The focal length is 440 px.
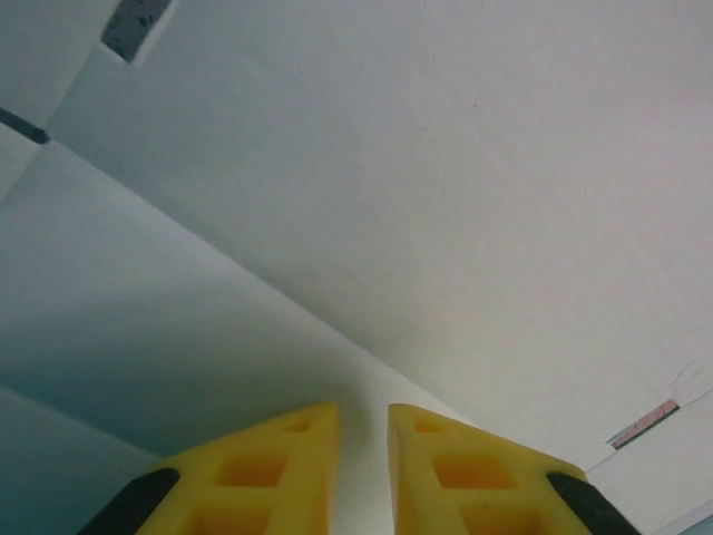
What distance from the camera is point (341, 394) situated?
9.4 cm

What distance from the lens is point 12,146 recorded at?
0.06 meters

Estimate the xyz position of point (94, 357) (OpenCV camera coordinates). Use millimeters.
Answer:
(-48, 16, 78)

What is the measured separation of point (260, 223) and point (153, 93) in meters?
0.03

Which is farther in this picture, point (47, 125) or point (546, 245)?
point (546, 245)

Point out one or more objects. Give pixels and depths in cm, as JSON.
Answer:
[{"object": "pale card", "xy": [391, 201], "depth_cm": 8.1}]

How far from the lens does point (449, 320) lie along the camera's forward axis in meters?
0.09

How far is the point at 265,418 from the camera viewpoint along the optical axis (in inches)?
3.59

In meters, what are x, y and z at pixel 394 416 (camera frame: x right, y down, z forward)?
(0.007, 0.028, 0.082)

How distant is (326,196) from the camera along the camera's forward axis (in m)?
0.08

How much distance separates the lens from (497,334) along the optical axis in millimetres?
98

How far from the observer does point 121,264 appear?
7.4 cm

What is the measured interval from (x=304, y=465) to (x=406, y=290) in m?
0.04

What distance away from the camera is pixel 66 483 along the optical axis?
0.264ft

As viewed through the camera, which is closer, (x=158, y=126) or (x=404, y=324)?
(x=158, y=126)

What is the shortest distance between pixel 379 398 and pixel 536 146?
0.202ft

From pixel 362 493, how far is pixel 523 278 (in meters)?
0.06
